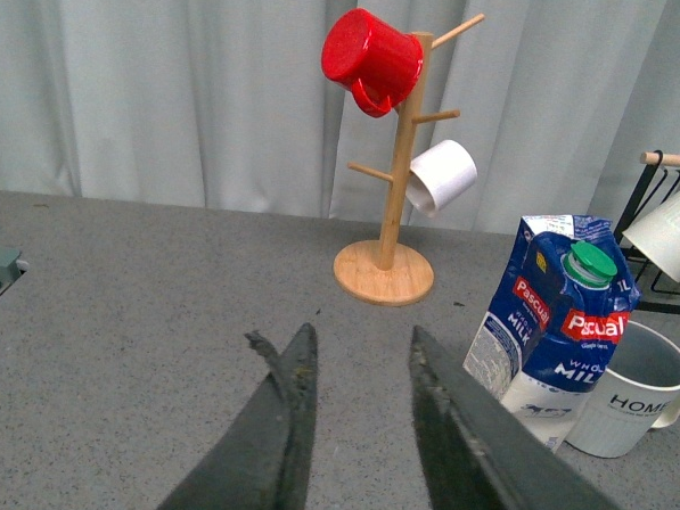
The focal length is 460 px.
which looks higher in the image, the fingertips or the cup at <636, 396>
The fingertips are higher in the image.
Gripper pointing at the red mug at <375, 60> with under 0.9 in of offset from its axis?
no
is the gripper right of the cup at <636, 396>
no
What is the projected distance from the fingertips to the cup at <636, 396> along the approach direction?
Approximately 16.4 cm.
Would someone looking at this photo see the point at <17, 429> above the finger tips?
No.
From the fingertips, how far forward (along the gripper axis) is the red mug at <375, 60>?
35.1 cm in the pointing direction.
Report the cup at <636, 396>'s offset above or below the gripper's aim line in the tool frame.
The gripper should go 19.7 cm down.
